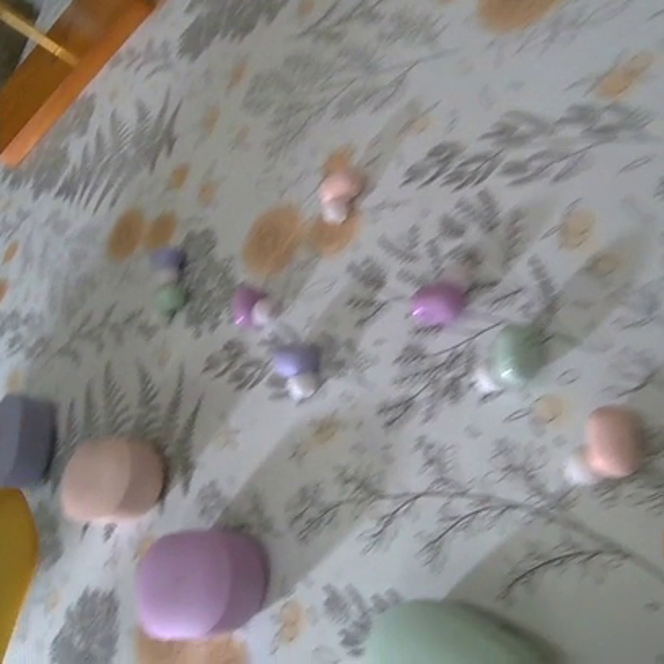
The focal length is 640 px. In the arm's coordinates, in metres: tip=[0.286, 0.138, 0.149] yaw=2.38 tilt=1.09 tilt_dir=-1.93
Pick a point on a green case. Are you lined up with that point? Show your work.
Green case: pixel (445, 633)
Going straight down, the gripper lands at: (621, 566)
Gap right in the image ~ -0.048 m
Gap up in the image ~ -0.016 m
Image right, in the arm's axes = (cos(yaw), sin(yaw)) = (cos(2.38), sin(2.38)) = (-0.724, 0.690)
Image up, in the arm's axes = (-sin(yaw), cos(yaw)) = (-0.690, -0.724)
Move = gap right * image right + gap up * image up = -0.048 * (-0.724, 0.690) + (-0.016) * (-0.690, -0.724) = (0.046, -0.022) m
Target = tip + move = (0.286, 0.138) + (0.046, -0.022) = (0.332, 0.116) m
Length of the move = sqrt(0.046**2 + (-0.022)**2) = 0.051 m
Lined up (within 0.02 m)? 0.051 >= 0.02, so no
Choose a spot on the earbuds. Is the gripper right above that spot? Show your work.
Earbuds: pixel (436, 308)
Going straight down, the gripper lands at: (621, 566)
Gap right in the image ~ -0.044 m
Gap up in the image ~ 0.094 m
Image right, in the arm's axes = (cos(yaw), sin(yaw)) = (cos(2.38), sin(2.38)) = (-0.724, 0.690)
Image up, in the arm's axes = (-sin(yaw), cos(yaw)) = (-0.690, -0.724)
Move = gap right * image right + gap up * image up = -0.044 * (-0.724, 0.690) + 0.094 * (-0.690, -0.724) = (-0.033, -0.098) m
Target = tip + move = (0.286, 0.138) + (-0.033, -0.098) = (0.253, 0.040) m
Length of the move = sqrt((-0.033)**2 + (-0.098)**2) = 0.103 m
Lined up (within 0.02 m)? 0.103 >= 0.02, so no
